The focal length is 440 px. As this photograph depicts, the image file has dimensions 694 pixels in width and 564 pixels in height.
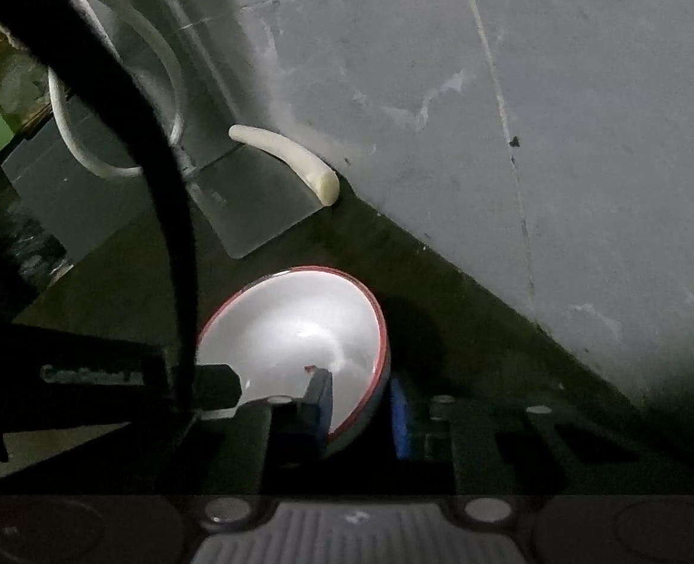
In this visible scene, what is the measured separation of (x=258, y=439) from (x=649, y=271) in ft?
0.323

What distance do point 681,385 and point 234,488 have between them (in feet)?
0.400

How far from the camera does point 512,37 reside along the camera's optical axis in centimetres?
8.7

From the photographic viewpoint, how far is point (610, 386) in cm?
13.6

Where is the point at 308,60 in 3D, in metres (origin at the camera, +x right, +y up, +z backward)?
(-0.020, 0.111, -0.203)

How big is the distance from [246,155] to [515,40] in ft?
1.097

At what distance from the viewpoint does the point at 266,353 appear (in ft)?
0.596

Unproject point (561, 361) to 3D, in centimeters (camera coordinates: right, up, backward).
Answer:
(7.9, -3.0, -14.9)

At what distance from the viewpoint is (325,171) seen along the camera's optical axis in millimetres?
282

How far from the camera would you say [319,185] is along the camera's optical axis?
0.280 meters

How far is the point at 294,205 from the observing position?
0.294m

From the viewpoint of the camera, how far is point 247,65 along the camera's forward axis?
31.1cm

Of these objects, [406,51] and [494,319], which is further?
[494,319]

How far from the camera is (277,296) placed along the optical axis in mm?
181

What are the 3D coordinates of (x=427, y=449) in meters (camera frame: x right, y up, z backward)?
(0.017, -0.035, -0.088)

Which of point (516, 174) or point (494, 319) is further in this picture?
point (494, 319)

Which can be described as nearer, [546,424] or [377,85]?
[546,424]

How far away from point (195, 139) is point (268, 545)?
0.648 meters

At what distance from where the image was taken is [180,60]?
0.521 metres

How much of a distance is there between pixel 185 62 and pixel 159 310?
1.350 feet

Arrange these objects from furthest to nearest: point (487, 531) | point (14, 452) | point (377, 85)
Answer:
point (14, 452)
point (377, 85)
point (487, 531)

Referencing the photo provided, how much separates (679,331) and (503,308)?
88 millimetres

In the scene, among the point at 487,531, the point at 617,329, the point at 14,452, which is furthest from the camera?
the point at 14,452
